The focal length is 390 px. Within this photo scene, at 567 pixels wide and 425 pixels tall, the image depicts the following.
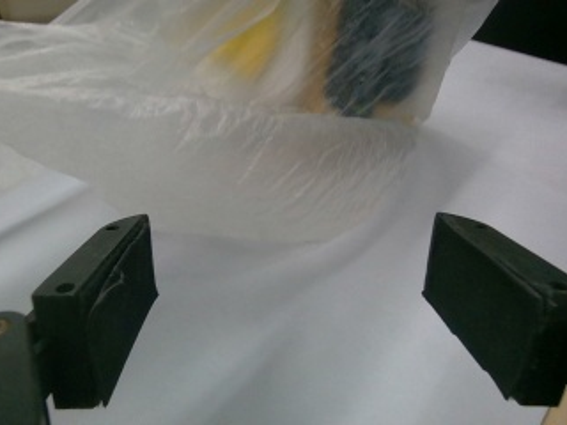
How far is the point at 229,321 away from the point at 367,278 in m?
0.080

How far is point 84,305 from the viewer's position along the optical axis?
0.212 feet

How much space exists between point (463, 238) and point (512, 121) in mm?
394

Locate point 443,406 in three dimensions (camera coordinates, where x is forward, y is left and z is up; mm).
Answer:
(166, -67, -82)

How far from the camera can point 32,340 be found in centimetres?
6.1

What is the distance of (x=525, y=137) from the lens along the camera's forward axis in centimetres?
38.6

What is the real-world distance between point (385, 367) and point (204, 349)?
0.081m

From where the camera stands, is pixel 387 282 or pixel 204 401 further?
pixel 387 282

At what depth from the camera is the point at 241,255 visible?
8.45 inches

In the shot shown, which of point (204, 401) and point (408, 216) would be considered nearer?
point (204, 401)

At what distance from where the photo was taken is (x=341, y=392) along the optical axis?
0.163 m

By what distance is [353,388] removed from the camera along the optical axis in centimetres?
16.5

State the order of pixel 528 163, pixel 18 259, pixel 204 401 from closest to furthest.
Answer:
pixel 204 401, pixel 18 259, pixel 528 163

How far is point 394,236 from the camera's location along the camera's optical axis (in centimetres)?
24.5

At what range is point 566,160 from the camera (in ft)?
1.181

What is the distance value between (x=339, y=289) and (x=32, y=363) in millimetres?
165

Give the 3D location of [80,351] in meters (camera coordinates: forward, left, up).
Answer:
(0.065, 0.036, -0.025)
